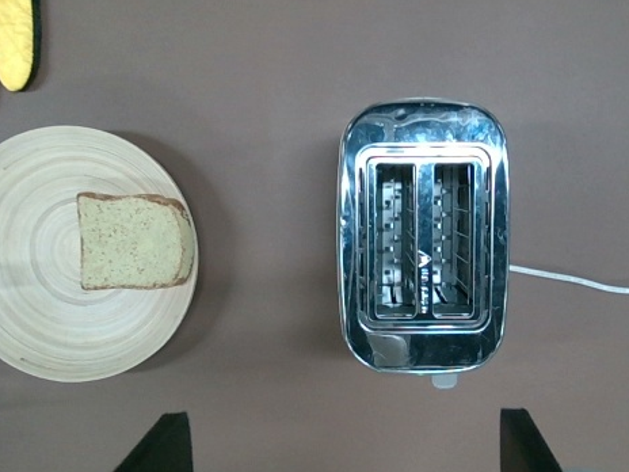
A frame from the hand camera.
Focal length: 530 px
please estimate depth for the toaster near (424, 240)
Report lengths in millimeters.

About 475 mm.

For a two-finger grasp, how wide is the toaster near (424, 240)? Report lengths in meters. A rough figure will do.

About 0.15 m.

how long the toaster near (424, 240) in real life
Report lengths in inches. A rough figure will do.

About 10 in.

